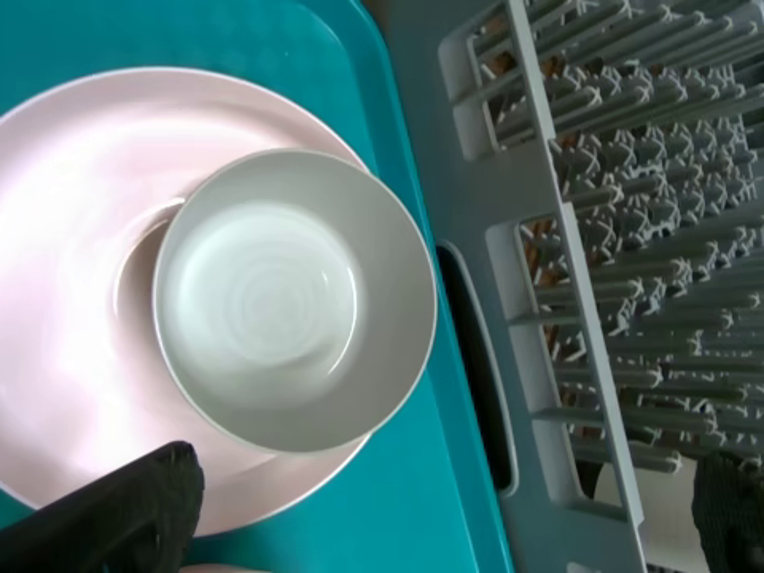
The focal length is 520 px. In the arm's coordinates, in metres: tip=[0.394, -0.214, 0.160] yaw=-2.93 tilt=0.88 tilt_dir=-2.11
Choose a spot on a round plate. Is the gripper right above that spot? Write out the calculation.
Round plate: pixel (64, 188)
Spot straight below the gripper: (225, 411)
Gap right in the image ≈ -0.057 m
Gap up in the image ≈ 0.082 m
Image right, in the arm's axes = (cos(yaw), sin(yaw)) = (cos(-2.93), sin(-2.93)) = (-0.978, -0.210)
Image up, in the arm's axes = (-sin(yaw), cos(yaw)) = (0.210, -0.978)
Move = gap right × image right + gap up × image up = -0.057 × (-0.978, -0.210) + 0.082 × (0.210, -0.978) = (0.073, -0.068) m
Goal = tip + move = (0.394, -0.214) + (0.073, -0.068) = (0.467, -0.282) m
Length of the move = √(0.073² + (-0.068)²) = 0.100 m
Lined up (within 0.02 m)? 0.100 ≥ 0.02, so no
